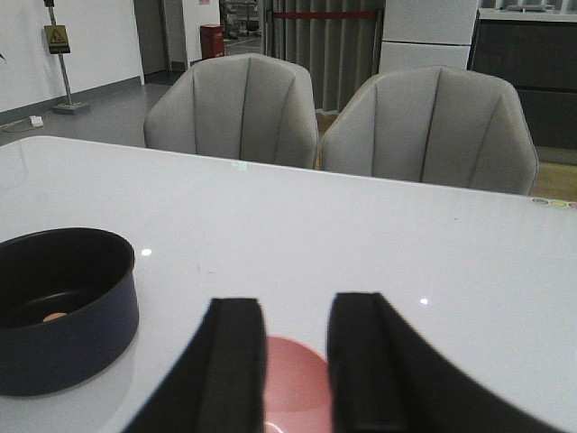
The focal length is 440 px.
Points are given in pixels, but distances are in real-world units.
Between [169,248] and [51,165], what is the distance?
0.455 metres

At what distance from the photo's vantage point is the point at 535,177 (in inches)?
35.62

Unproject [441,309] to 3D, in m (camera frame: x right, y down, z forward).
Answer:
(0.174, 0.120, 0.519)

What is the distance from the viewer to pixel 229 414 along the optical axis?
2.86 inches

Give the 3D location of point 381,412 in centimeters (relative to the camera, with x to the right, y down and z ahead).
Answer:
(1.6, 3.6, 7.9)

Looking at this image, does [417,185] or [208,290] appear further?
[417,185]

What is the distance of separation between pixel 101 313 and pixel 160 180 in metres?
0.482

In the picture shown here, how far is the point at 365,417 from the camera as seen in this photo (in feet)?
0.256

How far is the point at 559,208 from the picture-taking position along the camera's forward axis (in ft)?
2.425

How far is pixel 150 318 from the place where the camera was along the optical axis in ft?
1.639

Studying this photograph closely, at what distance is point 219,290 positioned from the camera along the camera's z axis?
55.0cm

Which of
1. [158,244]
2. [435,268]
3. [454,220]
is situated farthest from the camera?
[454,220]

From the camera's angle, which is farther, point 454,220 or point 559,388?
point 454,220

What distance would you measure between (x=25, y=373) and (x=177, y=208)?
15.31 inches

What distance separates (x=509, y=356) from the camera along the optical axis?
1.495 feet

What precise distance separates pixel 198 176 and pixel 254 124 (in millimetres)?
357

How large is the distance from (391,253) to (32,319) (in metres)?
0.451

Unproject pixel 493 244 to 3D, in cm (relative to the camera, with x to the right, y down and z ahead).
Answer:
(29.2, 5.4, 64.3)

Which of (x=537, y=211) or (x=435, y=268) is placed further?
(x=537, y=211)

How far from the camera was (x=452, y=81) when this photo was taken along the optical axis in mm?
1041

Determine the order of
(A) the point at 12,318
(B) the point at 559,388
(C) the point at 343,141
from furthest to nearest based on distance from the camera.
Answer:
(C) the point at 343,141, (A) the point at 12,318, (B) the point at 559,388

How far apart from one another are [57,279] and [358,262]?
1.232ft

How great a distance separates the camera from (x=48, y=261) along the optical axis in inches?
20.00
